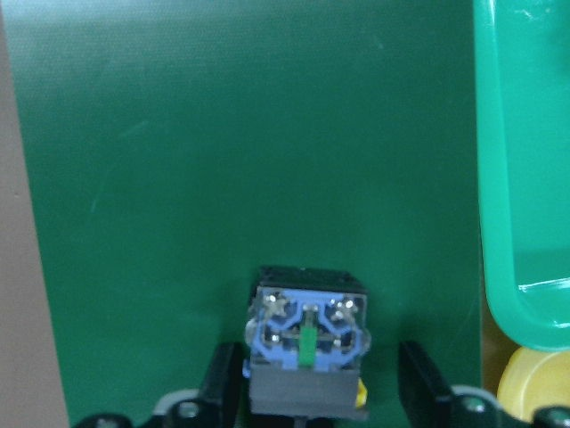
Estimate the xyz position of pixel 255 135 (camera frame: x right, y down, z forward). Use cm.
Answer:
(-1.1, -2.4, 13.3)

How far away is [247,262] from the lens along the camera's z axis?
0.455 ft

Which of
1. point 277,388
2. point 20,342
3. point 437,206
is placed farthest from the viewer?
point 20,342

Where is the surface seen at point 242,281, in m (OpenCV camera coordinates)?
(-0.016, 0.024, 0.139)

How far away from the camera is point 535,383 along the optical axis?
230mm

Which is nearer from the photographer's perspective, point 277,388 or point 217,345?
point 277,388

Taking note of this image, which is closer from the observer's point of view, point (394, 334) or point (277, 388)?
point (277, 388)

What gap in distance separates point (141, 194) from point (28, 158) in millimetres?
36

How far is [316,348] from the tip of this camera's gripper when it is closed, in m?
0.044

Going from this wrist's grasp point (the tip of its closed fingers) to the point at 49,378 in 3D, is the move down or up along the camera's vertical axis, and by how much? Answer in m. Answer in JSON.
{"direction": "down", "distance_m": 0.026}

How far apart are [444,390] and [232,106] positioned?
0.107 meters

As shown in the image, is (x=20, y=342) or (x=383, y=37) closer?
(x=383, y=37)

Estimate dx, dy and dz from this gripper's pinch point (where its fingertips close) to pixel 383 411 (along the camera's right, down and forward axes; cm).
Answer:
(2.3, 1.3, -1.0)

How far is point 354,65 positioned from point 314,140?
0.027m

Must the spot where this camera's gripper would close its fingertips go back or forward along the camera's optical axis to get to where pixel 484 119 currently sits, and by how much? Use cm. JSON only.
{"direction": "forward", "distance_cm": 2.2}

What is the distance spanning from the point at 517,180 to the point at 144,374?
0.197 m

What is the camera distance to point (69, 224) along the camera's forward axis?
132 millimetres

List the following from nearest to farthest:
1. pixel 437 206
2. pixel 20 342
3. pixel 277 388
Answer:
pixel 277 388, pixel 437 206, pixel 20 342

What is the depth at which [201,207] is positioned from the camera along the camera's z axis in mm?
135

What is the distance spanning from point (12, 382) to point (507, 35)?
307 millimetres

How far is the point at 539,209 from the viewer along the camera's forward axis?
216 mm

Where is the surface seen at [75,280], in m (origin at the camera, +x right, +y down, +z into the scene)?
(-0.070, 0.023, 0.134)

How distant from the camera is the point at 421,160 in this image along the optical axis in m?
0.139

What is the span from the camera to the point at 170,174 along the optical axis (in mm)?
133

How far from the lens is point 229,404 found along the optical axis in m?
0.127

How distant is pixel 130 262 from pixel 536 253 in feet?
0.663

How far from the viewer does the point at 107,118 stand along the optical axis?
0.129 metres
